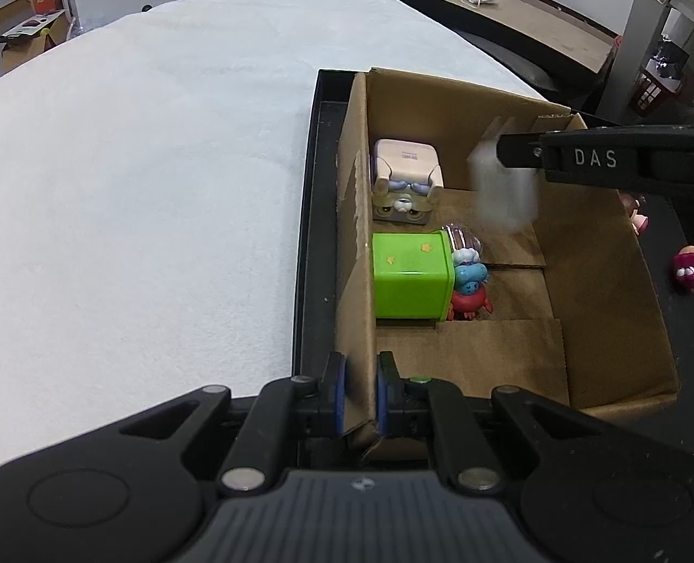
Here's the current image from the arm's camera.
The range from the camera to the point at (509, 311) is 25 centimeters.
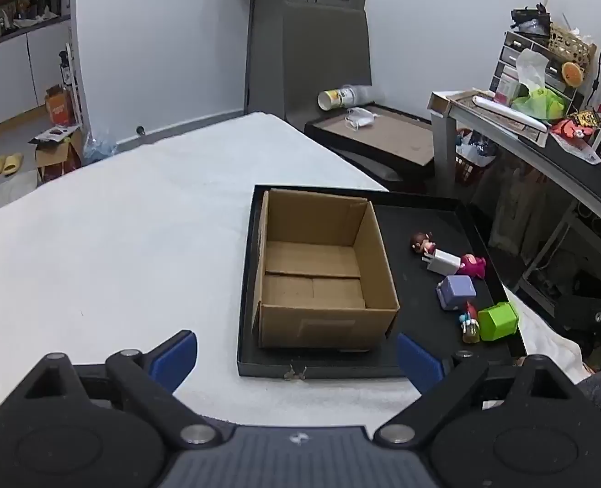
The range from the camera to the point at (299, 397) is 37 centimeters.
